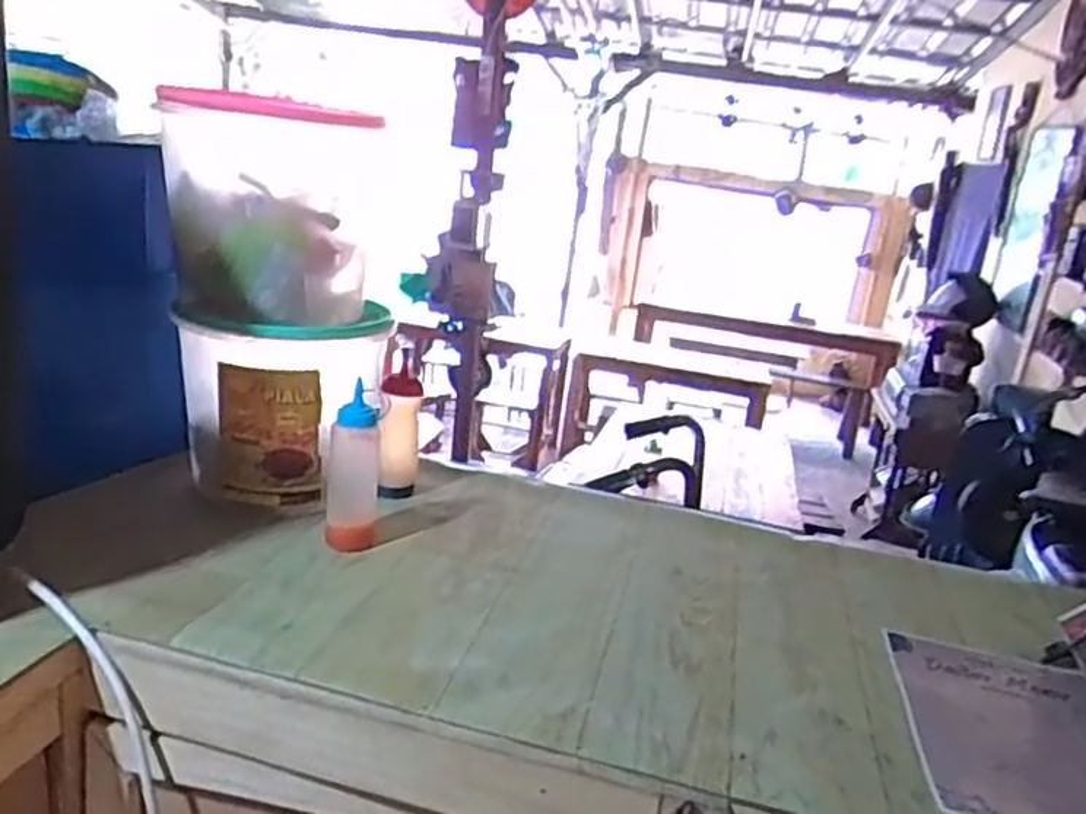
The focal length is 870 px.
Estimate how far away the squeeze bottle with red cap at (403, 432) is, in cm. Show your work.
Edges: (405, 347), (397, 498)
Physical span ≈ 19.5 cm
Span in the image = √((405 - 397)² + (498 - 347)²) = 151 px
Distance from the camera = focal length · physical span / span in the image = 870 · 19.5 / 151 = 112.4 cm
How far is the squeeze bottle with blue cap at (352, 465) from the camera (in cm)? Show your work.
Edges: (357, 378), (348, 553)
Physical span ≈ 19.5 cm
Span in the image = √((357 - 348)² + (553 - 378)²) = 175 px
Distance from the camera = focal length · physical span / span in the image = 870 · 19.5 / 175 = 96.9 cm
